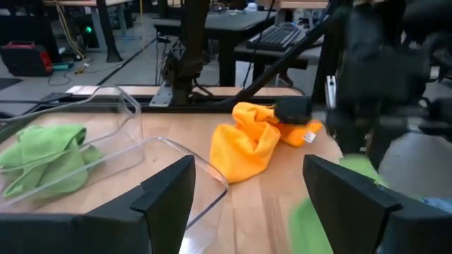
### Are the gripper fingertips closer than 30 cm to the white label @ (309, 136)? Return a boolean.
false

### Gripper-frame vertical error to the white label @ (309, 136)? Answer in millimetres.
For the arm to point straight at the white label @ (309, 136), its up/down shift in the gripper's frame is 118 mm down.

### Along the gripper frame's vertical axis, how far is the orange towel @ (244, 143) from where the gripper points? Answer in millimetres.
Move the gripper 116 mm down.

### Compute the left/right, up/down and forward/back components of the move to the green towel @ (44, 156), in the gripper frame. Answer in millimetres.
Move the gripper 301 mm to the left, 107 mm down and 225 mm forward.

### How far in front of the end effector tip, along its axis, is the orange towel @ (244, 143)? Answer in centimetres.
Roughly 29.7 cm ahead of the tips.

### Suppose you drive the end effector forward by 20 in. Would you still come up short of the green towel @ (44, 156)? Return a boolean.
false

